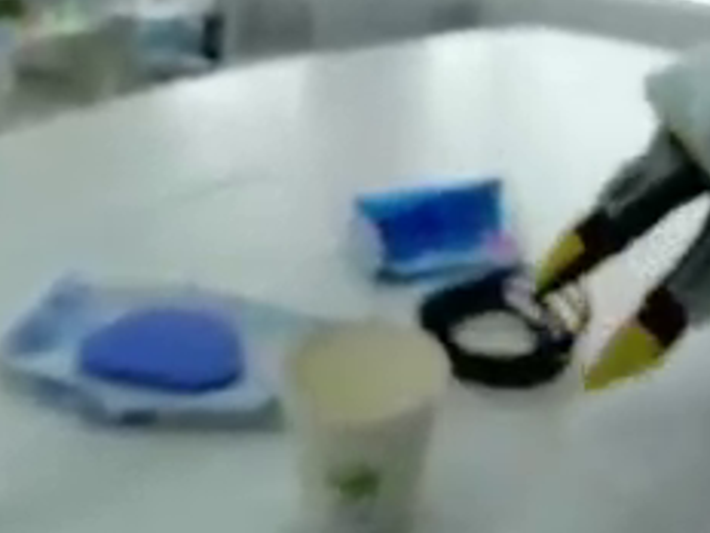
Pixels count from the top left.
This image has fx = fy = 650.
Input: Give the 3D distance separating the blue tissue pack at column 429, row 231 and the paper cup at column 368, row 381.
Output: Somewhere around 0.281 meters.
